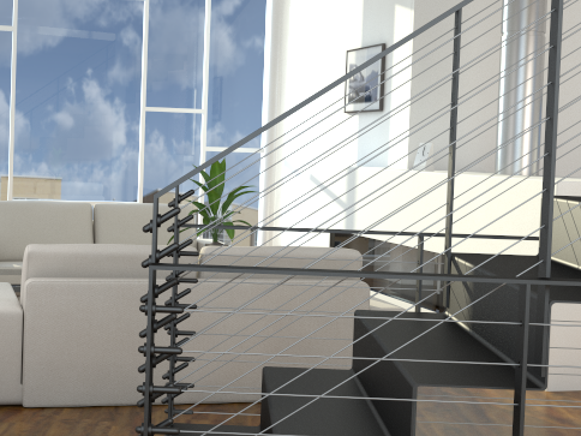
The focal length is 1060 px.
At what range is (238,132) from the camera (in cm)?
851

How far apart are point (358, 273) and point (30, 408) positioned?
2056 millimetres

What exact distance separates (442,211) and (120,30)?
3.82 metres

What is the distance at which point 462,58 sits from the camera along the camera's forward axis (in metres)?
6.28

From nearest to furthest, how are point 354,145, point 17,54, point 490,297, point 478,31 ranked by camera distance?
point 490,297 < point 478,31 < point 354,145 < point 17,54

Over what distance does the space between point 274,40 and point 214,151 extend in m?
1.32

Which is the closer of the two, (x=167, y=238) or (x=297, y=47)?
(x=167, y=238)

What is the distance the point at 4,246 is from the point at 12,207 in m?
0.26

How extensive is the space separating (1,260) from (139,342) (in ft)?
8.70

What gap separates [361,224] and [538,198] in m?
1.78

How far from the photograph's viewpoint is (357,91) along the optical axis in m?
6.95

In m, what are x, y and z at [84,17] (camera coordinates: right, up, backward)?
(-1.58, 1.54, -8.02)

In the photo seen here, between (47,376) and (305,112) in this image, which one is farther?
(305,112)

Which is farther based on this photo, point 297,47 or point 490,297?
point 297,47

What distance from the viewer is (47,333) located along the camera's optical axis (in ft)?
12.0

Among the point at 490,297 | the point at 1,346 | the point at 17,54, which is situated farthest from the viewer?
the point at 17,54

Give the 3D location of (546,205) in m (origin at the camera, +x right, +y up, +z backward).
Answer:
(0.48, 0.02, -2.04)

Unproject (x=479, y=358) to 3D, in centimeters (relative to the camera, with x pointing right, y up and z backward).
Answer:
(40, -30, -232)

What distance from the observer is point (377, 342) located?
2.50 m

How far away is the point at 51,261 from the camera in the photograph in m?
3.70

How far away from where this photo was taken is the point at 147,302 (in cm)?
195

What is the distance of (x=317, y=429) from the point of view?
90.8 inches

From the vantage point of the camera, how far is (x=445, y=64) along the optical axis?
6.27 m
